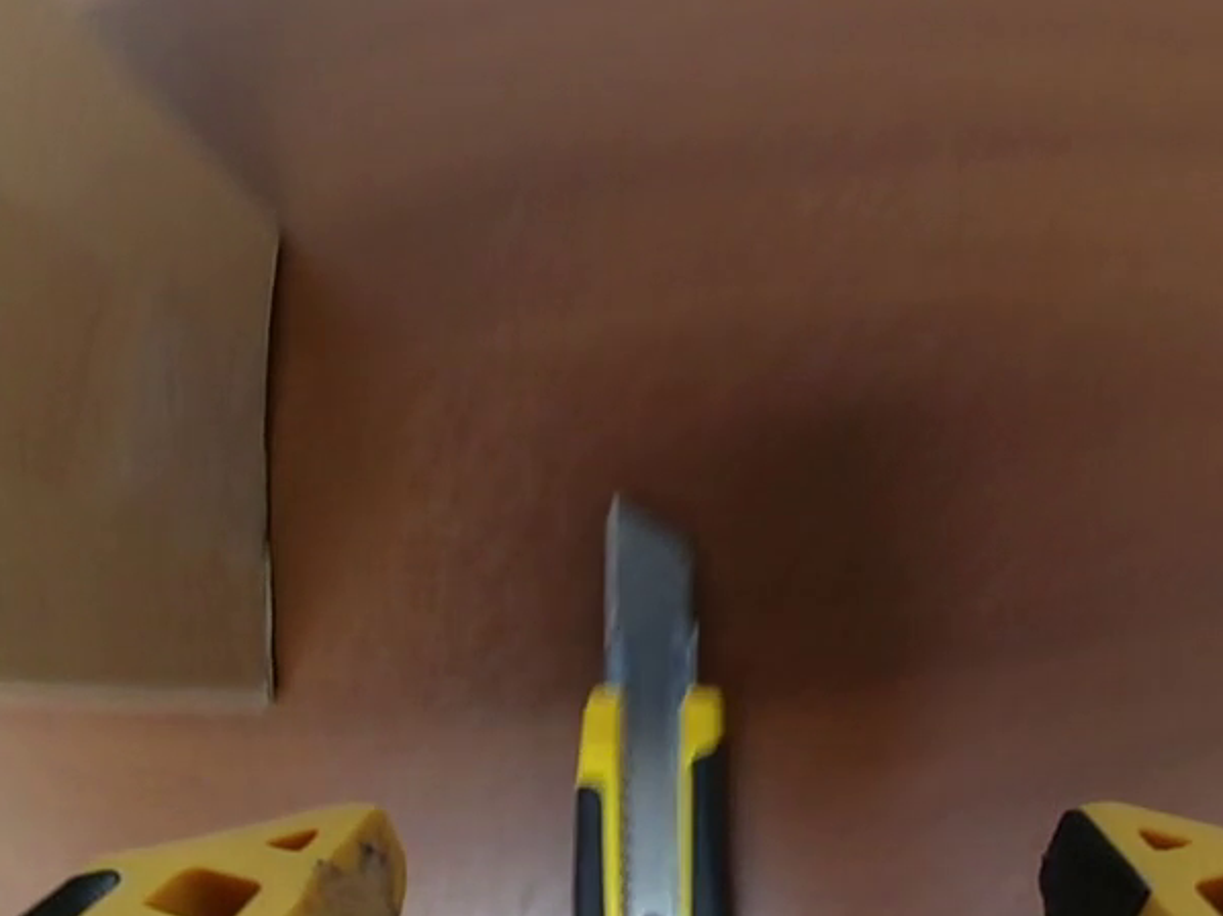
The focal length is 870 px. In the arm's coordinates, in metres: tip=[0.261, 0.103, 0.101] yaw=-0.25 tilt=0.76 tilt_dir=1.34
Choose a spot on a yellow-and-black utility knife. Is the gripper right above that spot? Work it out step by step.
Yellow-and-black utility knife: pixel (647, 755)
Where the gripper would land: (758, 759)
Offset right in the picture ≈ -0.023 m
Offset up in the picture ≈ 0.001 m
Picture right, in the arm's axes = (cos(yaw), sin(yaw)) = (cos(-0.25), sin(-0.25)) = (0.969, -0.247)
Picture up, in the arm's axes = (-sin(yaw), cos(yaw)) = (0.247, 0.969)
Move = offset right · picture right + offset up · picture up = -0.023 · (0.969, -0.247) + 0.001 · (0.247, 0.969) = (-0.022, 0.007) m
New position = tip + move = (0.261, 0.103) + (-0.022, 0.007) = (0.239, 0.110) m
Length of the move = √((-0.022)² + 0.007²) = 0.023 m
Lined up (within 0.02 m)? 0.023 ≥ 0.02, so no
